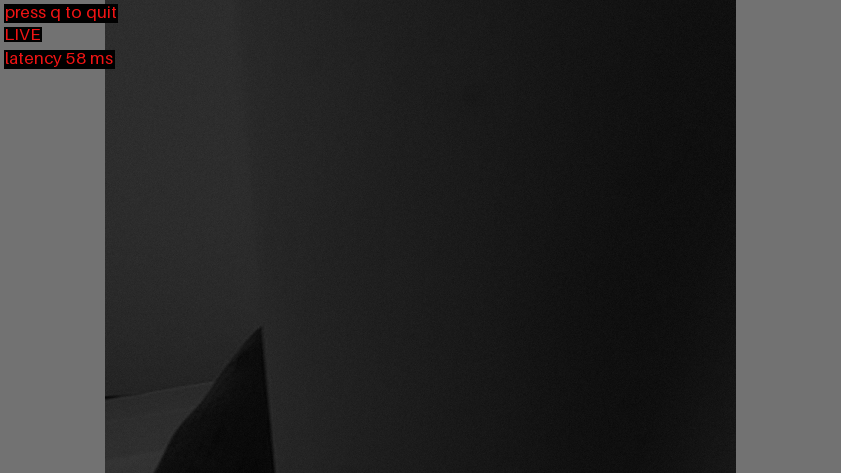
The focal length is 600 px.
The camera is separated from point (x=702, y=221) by 48 mm.
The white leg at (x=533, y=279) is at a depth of 47 mm.
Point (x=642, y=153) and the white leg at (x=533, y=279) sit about 12 mm from each other.
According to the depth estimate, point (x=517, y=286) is 48 mm from the camera.
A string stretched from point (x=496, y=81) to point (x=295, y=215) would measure 22 mm.
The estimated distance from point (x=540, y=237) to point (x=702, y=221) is 13 mm.
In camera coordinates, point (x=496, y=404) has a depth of 51 mm.
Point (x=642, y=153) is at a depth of 45 mm.
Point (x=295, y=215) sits 54 mm from the camera.
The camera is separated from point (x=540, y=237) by 46 mm.
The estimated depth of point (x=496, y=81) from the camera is 44 mm.
